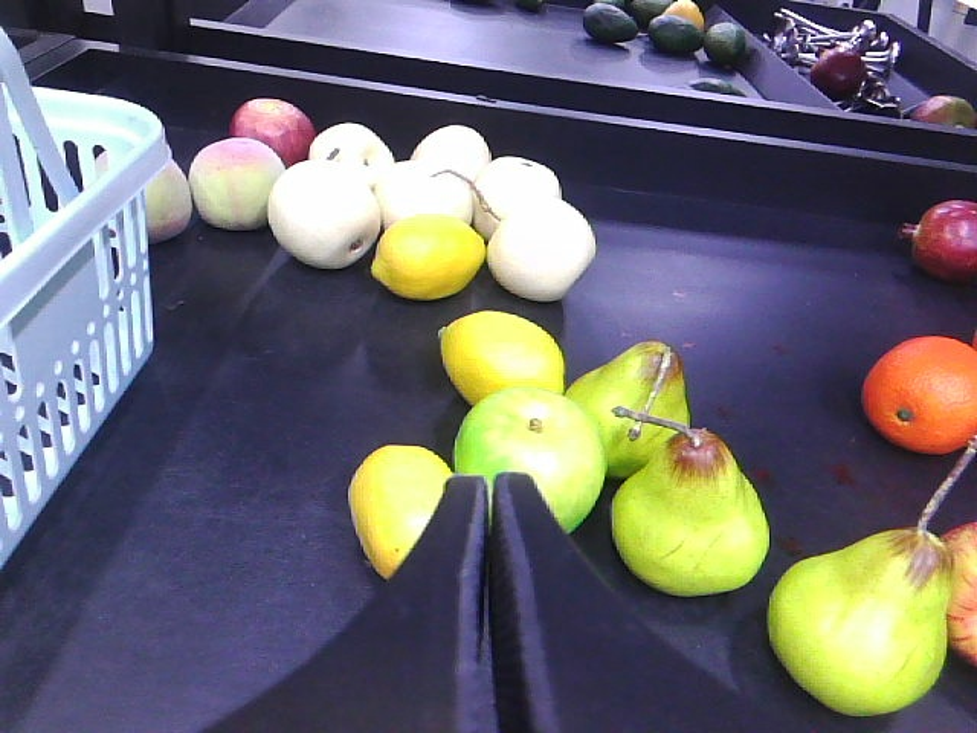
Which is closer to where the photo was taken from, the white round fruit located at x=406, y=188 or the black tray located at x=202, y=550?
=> the black tray
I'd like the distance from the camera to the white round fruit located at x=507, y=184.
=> 64.1 centimeters
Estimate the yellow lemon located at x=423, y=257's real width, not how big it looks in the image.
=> 8.5 centimeters
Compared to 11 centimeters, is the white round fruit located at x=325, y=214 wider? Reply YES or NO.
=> NO
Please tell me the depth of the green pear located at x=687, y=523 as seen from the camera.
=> 36.2 centimeters
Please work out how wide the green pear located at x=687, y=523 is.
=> 7.5 centimeters
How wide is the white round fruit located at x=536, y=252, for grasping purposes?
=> 7.5 centimeters
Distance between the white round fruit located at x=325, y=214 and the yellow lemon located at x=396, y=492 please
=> 27.6 centimeters
